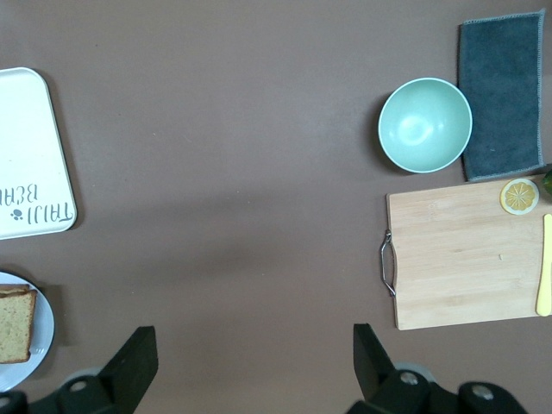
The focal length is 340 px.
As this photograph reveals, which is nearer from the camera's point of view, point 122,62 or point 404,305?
point 122,62

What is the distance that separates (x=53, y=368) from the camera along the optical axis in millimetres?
613

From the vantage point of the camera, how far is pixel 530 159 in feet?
1.726

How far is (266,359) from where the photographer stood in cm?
59.5

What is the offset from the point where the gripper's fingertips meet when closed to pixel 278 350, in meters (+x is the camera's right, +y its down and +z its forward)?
(0.011, 0.193, 0.428)

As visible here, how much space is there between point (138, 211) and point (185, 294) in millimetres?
164

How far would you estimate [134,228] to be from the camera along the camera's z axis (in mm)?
564

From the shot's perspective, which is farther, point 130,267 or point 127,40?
point 130,267

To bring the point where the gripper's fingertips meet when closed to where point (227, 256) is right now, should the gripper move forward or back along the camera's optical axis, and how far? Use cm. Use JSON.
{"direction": "forward", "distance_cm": 40.4}

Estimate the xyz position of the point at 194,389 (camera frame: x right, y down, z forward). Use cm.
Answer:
(-15.4, 33.3, 60.9)

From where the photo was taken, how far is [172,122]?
1.757 feet

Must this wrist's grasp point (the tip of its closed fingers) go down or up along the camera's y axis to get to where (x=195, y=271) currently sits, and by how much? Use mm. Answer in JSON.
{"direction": "down", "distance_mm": 48}

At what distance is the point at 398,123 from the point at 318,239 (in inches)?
8.72

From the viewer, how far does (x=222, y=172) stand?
21.48 inches

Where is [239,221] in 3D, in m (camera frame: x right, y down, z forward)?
(-0.064, 0.021, 0.557)

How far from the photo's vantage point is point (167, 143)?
54.1 cm

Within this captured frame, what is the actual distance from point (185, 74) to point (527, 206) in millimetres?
581

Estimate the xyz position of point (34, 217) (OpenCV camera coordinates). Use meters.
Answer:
(-0.415, 0.016, 0.565)

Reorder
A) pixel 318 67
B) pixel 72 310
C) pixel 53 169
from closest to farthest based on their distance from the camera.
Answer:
pixel 318 67 → pixel 53 169 → pixel 72 310

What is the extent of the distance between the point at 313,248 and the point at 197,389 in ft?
1.117

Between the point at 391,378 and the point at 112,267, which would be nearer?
the point at 391,378

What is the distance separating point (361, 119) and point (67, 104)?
0.474 m

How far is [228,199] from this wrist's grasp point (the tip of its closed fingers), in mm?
401

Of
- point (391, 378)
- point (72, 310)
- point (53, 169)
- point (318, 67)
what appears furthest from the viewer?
point (72, 310)

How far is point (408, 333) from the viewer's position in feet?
1.895

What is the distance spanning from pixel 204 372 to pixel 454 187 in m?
0.535

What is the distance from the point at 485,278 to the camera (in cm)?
55.0
